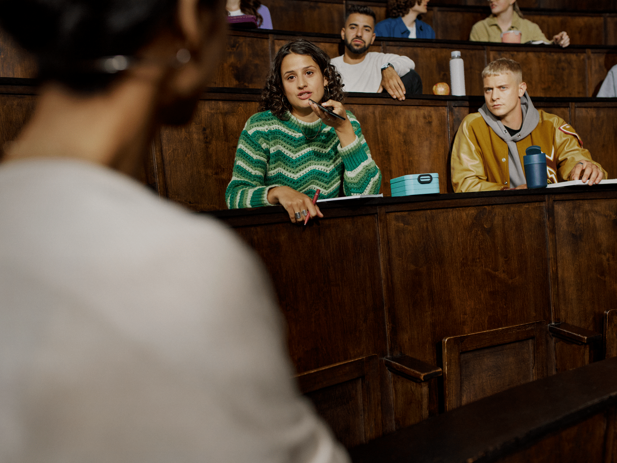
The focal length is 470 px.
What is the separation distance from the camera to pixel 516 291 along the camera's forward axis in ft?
4.58

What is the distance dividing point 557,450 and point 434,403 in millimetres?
696

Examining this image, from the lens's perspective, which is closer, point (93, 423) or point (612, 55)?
point (93, 423)

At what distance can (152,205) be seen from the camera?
0.29 m

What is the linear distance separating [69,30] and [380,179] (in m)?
1.46

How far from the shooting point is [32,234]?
265 mm

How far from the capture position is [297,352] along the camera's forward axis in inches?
43.8

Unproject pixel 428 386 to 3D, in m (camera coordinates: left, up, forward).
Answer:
(-0.31, -0.40, 1.23)

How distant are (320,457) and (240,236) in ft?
2.54

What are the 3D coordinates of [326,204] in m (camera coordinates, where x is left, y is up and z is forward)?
(-0.04, 0.07, 1.18)

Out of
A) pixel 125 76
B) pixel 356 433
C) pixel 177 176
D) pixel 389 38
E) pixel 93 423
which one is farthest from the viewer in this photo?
pixel 389 38

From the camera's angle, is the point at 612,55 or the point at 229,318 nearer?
the point at 229,318

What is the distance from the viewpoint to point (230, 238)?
0.94 ft

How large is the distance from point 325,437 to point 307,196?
860mm

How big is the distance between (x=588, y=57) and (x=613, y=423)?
316cm

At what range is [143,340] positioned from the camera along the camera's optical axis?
9.9 inches

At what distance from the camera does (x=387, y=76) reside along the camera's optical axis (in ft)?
7.31

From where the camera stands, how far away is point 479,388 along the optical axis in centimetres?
135

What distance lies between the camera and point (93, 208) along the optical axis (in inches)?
10.6

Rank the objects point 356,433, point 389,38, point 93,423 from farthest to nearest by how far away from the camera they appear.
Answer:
point 389,38 → point 356,433 → point 93,423

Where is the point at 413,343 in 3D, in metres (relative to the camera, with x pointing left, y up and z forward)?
(-0.28, -0.30, 1.28)

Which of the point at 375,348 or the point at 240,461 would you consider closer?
the point at 240,461

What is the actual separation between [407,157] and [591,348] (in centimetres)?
111
